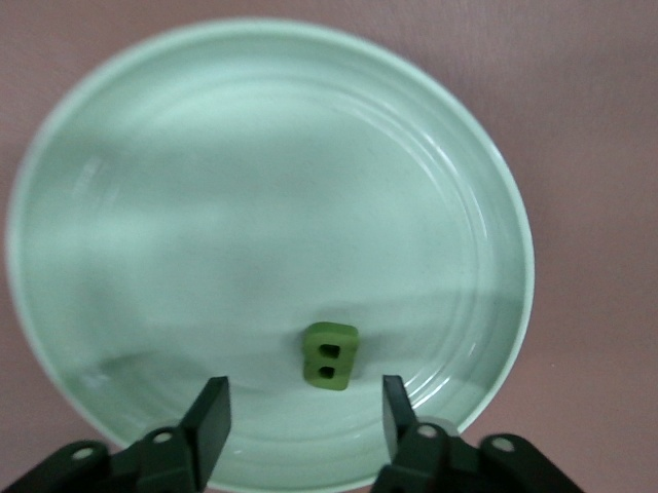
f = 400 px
How long is a straight line from the fingertips to the plate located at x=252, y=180?
0.089 m
